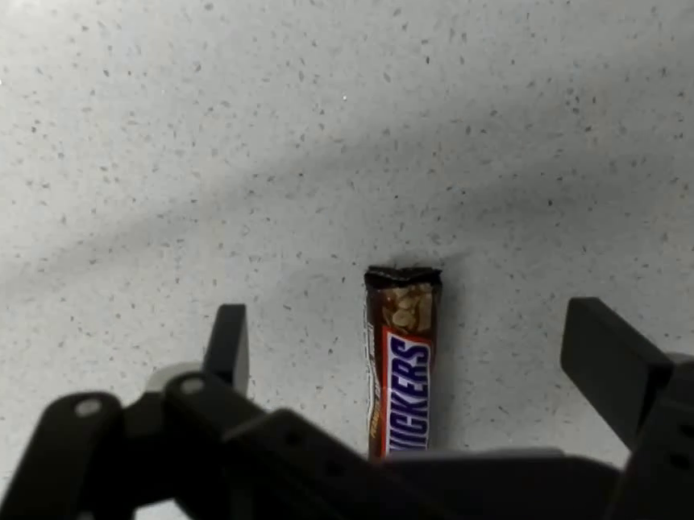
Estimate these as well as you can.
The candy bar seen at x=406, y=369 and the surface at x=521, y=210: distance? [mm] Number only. 87
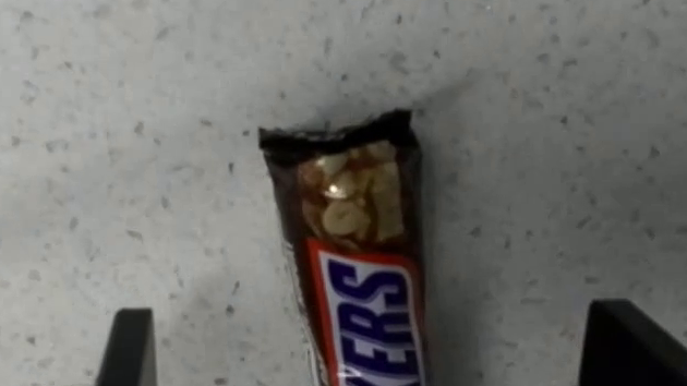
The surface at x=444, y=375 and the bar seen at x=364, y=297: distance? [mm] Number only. 46
